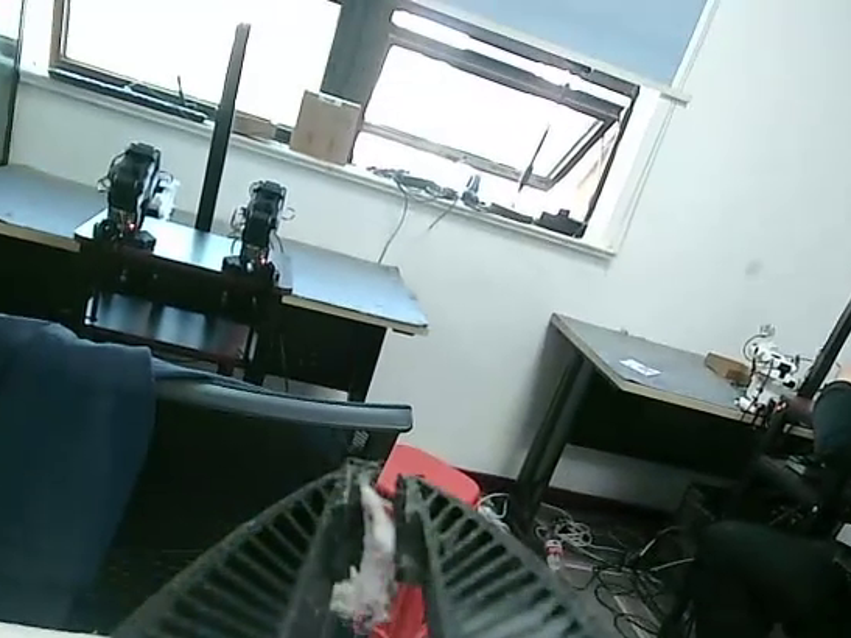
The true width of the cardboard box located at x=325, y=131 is 162 mm.
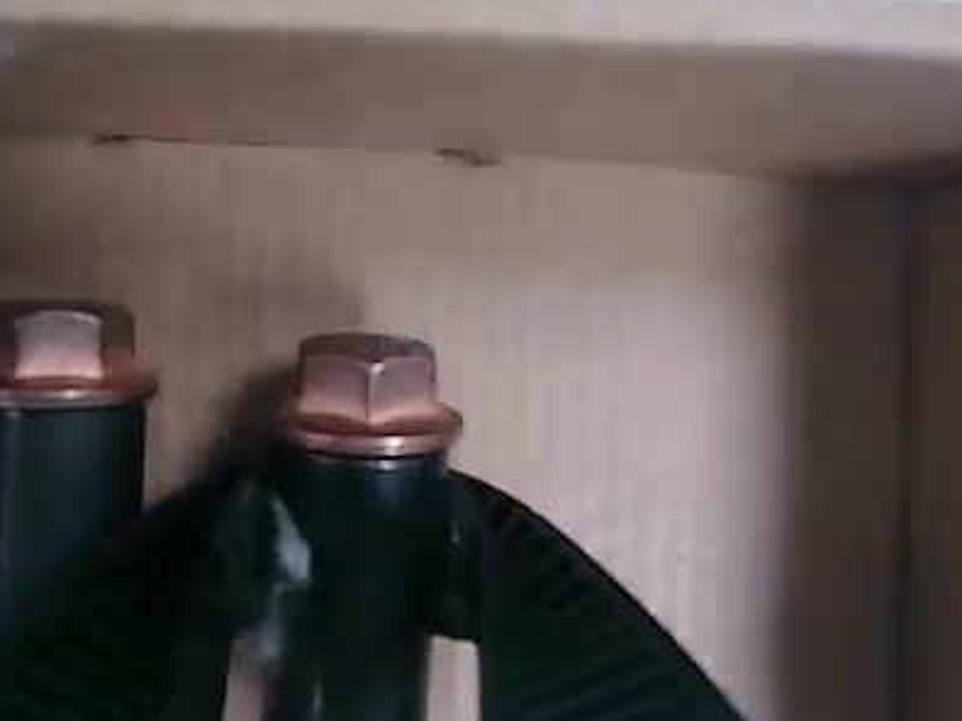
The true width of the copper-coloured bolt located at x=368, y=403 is 15 mm.
